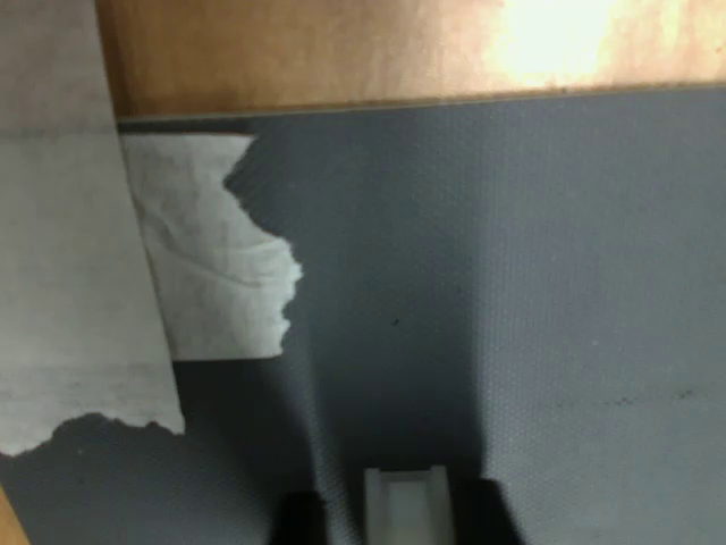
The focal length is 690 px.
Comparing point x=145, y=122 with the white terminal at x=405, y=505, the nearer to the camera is point x=145, y=122.
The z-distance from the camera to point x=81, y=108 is 0.07 metres.
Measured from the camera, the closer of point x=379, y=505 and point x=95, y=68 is point x=95, y=68.
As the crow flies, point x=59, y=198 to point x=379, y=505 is 0.06 metres.
